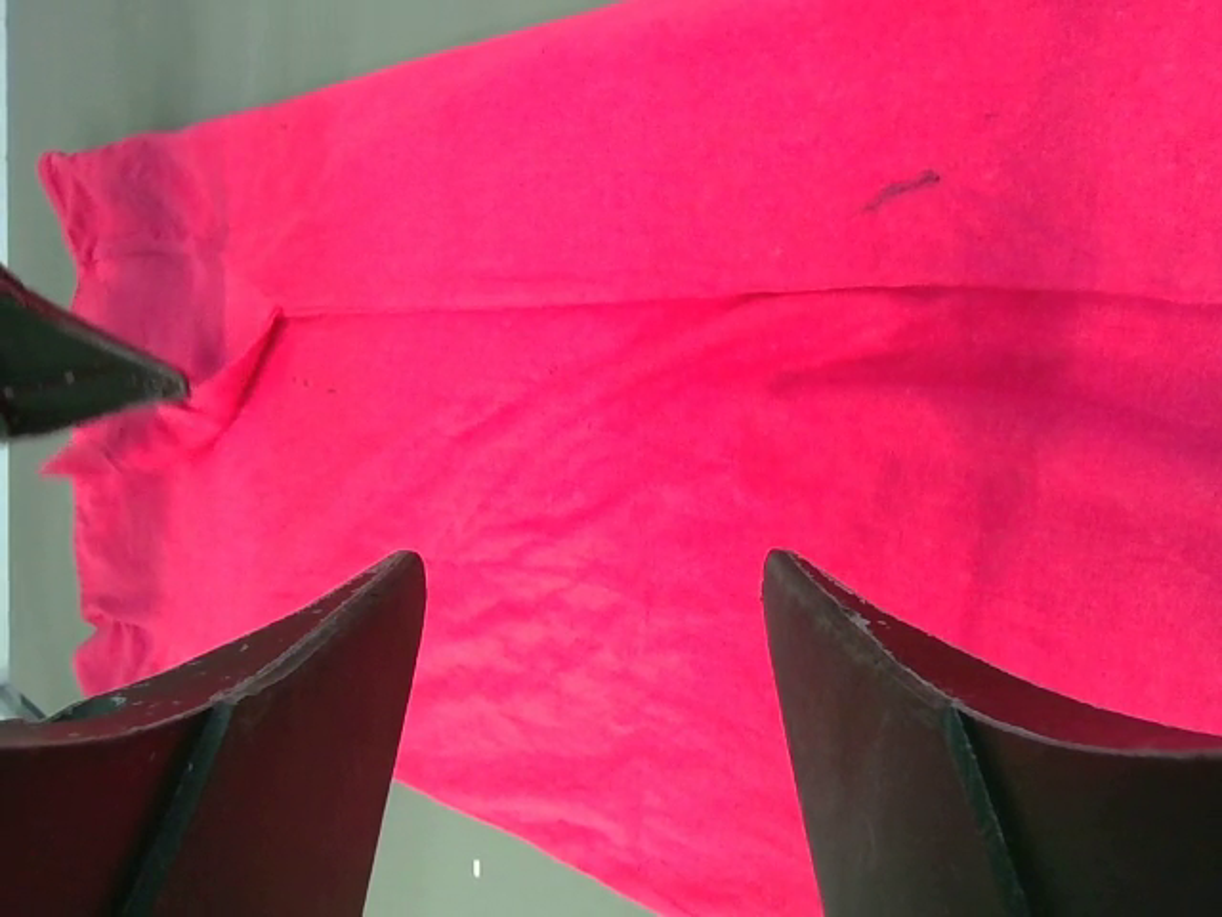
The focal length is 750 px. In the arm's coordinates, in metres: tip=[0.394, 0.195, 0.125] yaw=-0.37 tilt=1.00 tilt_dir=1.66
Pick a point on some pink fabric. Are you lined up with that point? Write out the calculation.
Pink fabric: pixel (592, 310)
Going straight down, the gripper lands at: (784, 526)
Error right in the picture ≈ -0.072 m
Error up in the picture ≈ 0.074 m
Picture right, in the arm's axes = (cos(yaw), sin(yaw)) = (cos(-0.37), sin(-0.37)) = (0.932, -0.362)
Picture up, in the arm's axes = (-sin(yaw), cos(yaw)) = (0.362, 0.932)
Move = error right × picture right + error up × picture up = -0.072 × (0.932, -0.362) + 0.074 × (0.362, 0.932) = (-0.040, 0.095) m
Goal = tip + move = (0.394, 0.195) + (-0.040, 0.095) = (0.354, 0.290) m
Distance to move = √((-0.040)² + 0.095²) = 0.103 m
Lined up (within 0.02 m)? 0.103 ≥ 0.02, so no
